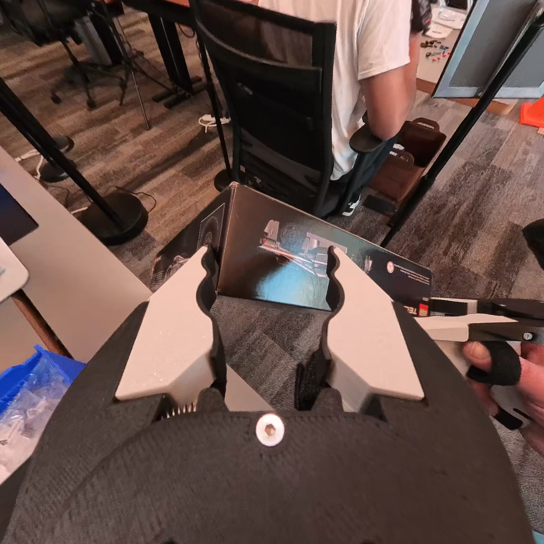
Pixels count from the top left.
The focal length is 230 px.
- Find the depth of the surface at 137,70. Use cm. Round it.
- 248 cm
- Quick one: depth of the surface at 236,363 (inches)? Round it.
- 42 in
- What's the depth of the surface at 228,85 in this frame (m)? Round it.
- 0.72 m
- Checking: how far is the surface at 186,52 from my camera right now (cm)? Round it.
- 260 cm
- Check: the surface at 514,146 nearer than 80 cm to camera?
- no
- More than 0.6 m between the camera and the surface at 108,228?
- yes
